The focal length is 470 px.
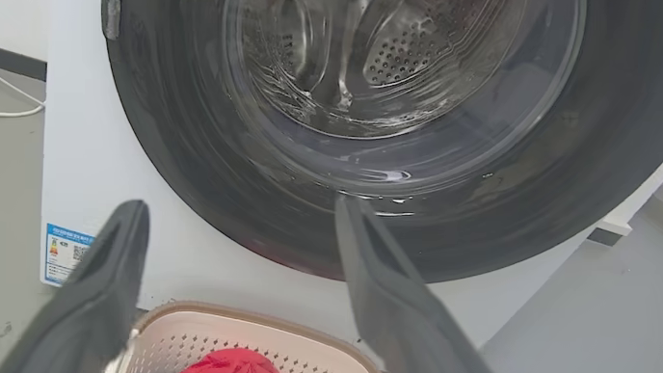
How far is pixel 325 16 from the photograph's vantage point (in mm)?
457

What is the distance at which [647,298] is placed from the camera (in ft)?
4.027

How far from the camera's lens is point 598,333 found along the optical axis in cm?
104.1

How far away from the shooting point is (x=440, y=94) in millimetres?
515

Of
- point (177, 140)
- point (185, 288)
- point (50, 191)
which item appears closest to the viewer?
point (177, 140)

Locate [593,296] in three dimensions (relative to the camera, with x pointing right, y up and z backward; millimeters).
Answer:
(585, -248, -1143)

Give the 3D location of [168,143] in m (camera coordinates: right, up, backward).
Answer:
(-0.157, 0.042, -0.437)

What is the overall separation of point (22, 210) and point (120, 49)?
498 mm

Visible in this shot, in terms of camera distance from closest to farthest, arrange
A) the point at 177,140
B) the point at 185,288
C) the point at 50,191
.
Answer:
the point at 177,140 < the point at 50,191 < the point at 185,288

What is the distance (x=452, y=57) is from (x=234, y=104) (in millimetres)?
223

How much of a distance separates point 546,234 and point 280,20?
1.074ft

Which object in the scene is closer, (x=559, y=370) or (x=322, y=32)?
(x=322, y=32)

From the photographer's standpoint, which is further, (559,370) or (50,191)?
(559,370)

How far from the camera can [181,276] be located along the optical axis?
0.589 meters

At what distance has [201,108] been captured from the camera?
1.414 feet

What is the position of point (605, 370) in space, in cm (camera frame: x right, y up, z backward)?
(51.4, -34.8, -95.6)

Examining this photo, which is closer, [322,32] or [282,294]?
[322,32]

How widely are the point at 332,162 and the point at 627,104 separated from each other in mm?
267

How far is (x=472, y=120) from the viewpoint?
523mm

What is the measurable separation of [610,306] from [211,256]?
3.195 feet

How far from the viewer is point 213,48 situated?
42.4 centimetres

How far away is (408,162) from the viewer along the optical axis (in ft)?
1.732

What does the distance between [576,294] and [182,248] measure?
93.9cm
